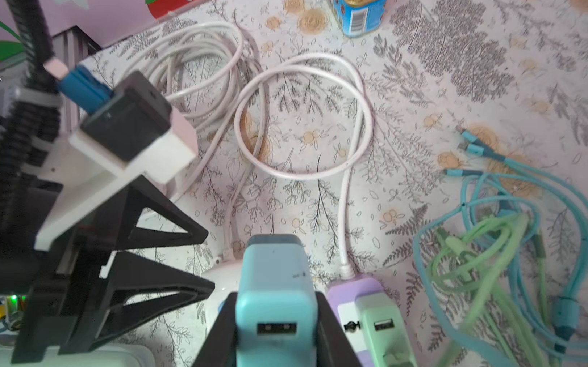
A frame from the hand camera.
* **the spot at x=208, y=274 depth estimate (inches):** 9.2
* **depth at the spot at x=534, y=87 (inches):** 10.7
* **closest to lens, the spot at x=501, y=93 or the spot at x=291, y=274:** spot at x=291, y=274
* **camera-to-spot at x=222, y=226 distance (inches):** 10.8
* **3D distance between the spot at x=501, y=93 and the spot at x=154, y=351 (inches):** 17.7
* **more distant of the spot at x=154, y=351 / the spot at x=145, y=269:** spot at x=154, y=351
